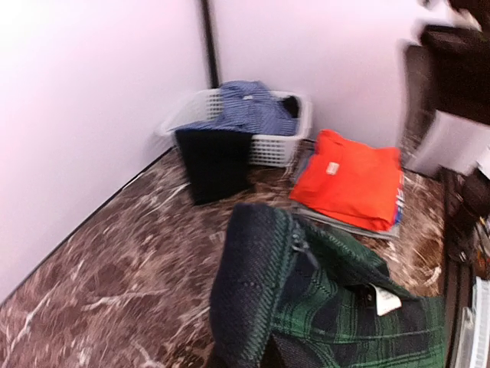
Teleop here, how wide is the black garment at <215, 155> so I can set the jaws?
0.139 m.

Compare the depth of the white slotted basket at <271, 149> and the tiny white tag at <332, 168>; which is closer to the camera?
The tiny white tag.

